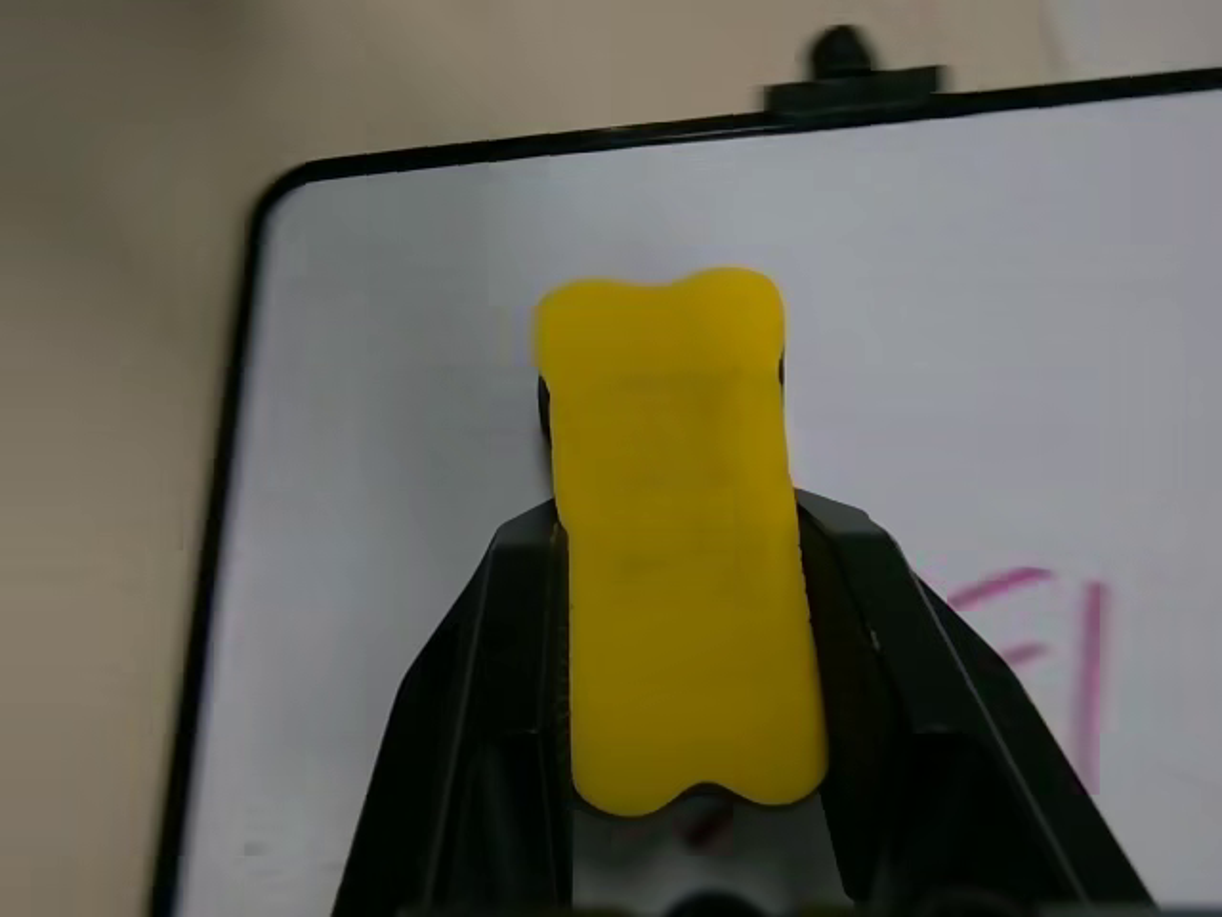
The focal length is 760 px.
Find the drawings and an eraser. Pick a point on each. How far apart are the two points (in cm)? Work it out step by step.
Drawings: pixel (1095, 660), depth ~ 9.7 cm
Eraser: pixel (669, 480), depth ~ 9.0 cm
Gap across the image ~ 6.1 cm
Depth gap = 9.7 - 9.0 = 0.7 cm
Straight-line distance = sqrt(gap across the image**2 + depth gap**2) = sqrt(6.1**2 + 0.7**2) = 6.1 cm
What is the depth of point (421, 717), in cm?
6.4
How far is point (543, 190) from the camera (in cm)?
12.7
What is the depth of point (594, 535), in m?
0.088
